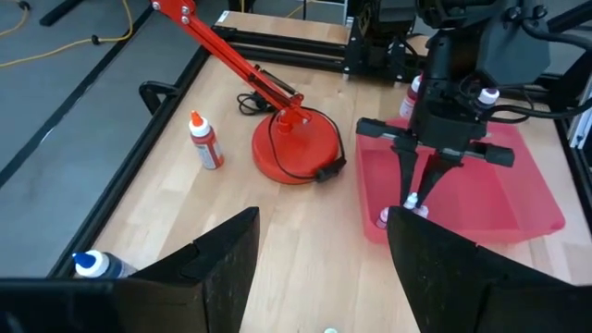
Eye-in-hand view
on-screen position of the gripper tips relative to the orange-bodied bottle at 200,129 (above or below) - Below.
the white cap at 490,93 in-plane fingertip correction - 0.189 m to the right, 0.024 m up.
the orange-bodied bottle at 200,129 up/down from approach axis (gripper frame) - 0.036 m down.
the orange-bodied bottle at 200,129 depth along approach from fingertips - 0.326 m.
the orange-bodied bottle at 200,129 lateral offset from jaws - 0.153 m to the left.
